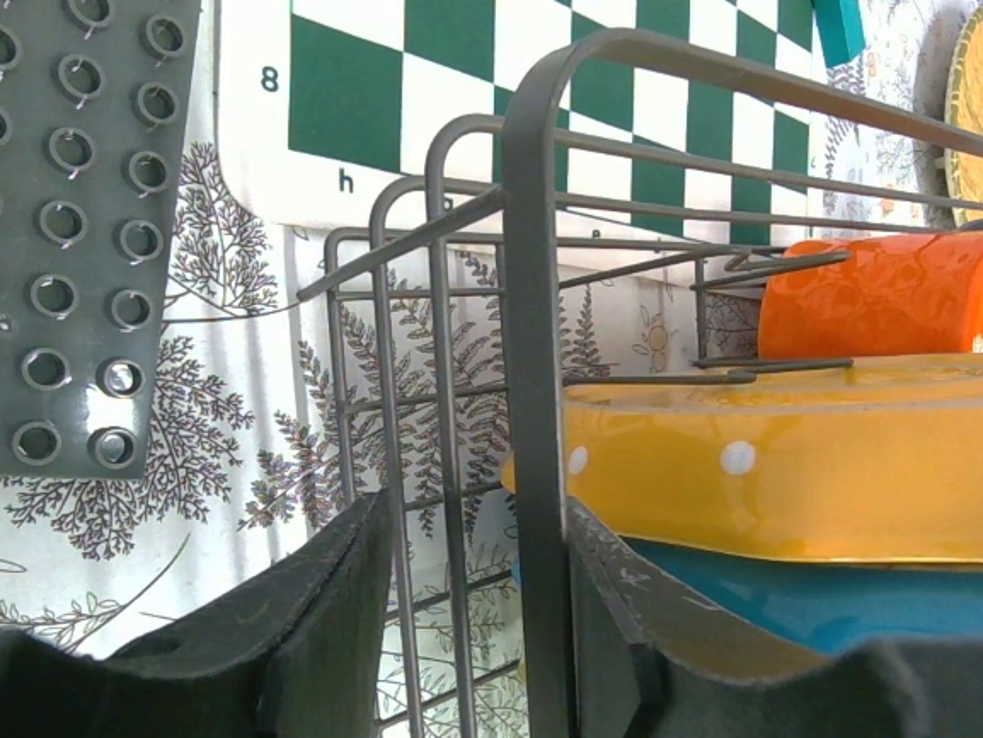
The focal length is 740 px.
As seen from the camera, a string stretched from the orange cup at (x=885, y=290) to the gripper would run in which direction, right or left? left
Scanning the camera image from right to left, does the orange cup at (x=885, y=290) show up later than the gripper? no
